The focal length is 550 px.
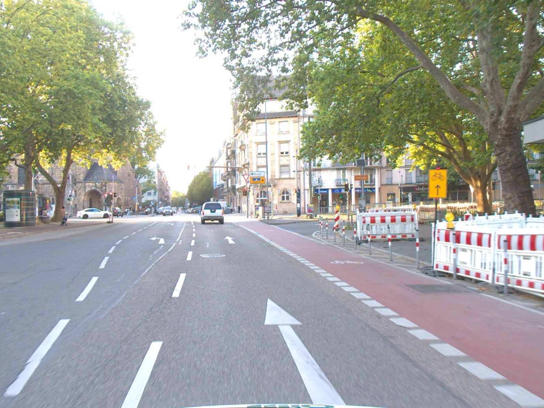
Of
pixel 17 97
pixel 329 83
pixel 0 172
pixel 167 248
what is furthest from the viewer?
pixel 0 172

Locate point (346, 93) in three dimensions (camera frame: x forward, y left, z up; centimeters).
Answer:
(4453, -603, 851)

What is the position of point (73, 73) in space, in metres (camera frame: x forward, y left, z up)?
(33.97, 12.40, 7.75)

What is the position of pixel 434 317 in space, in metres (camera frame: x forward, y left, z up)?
(7.64, -2.24, -1.50)

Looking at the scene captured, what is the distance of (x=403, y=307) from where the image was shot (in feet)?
27.2

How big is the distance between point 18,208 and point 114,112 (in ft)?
34.1

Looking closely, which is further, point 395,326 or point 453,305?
point 453,305

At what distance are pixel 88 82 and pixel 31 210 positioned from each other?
41.2 feet

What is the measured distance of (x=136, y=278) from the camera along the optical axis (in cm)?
1119

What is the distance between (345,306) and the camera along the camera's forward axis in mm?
8327

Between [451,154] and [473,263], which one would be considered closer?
[473,263]

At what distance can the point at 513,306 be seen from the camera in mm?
8459

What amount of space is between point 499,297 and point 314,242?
13073 millimetres

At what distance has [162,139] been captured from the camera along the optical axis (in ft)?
193

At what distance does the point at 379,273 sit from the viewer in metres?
12.4

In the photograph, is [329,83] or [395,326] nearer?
[395,326]

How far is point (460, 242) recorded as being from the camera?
38.2 feet

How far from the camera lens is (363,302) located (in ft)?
28.7

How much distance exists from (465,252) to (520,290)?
5.48 feet

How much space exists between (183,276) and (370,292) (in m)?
4.06

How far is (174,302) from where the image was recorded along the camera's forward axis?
27.8 feet

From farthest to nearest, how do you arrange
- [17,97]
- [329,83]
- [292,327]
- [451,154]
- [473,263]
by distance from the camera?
[451,154] → [329,83] → [17,97] → [473,263] → [292,327]

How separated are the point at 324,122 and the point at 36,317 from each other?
37.3m
